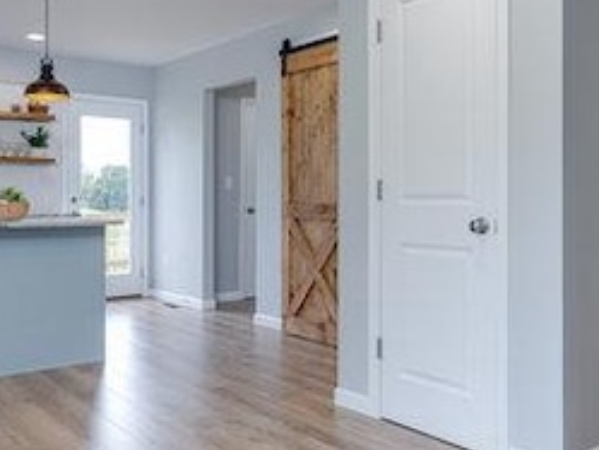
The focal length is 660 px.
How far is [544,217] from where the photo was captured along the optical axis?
106 inches

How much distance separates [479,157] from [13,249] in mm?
2802

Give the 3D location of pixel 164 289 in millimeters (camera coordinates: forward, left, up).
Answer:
(7211, 1512, -709)

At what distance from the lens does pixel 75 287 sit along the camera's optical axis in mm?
4283

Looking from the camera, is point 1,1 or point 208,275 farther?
point 208,275

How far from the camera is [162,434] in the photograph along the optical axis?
10.2ft

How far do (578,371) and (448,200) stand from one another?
0.87 meters

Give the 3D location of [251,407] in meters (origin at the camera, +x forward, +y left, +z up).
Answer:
(3.55, 0.27, -0.97)

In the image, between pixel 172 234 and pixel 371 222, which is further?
pixel 172 234

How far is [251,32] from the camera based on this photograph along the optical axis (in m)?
6.02

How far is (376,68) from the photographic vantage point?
3361 mm

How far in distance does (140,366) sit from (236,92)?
357 cm

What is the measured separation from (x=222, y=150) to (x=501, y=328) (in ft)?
15.7

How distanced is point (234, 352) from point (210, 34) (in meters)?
2.96

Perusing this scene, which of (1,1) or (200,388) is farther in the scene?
(1,1)

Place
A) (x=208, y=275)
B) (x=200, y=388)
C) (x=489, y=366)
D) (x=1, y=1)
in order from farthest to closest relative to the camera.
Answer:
(x=208, y=275) → (x=1, y=1) → (x=200, y=388) → (x=489, y=366)

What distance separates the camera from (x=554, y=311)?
2680mm

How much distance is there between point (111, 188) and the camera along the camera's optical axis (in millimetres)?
7079

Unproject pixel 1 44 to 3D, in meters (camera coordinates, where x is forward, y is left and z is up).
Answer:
(6.12, 2.89, 1.74)

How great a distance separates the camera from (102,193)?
23.0 feet

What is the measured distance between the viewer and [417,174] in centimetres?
320

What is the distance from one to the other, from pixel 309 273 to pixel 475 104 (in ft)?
9.23

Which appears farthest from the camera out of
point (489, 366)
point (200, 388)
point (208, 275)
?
point (208, 275)
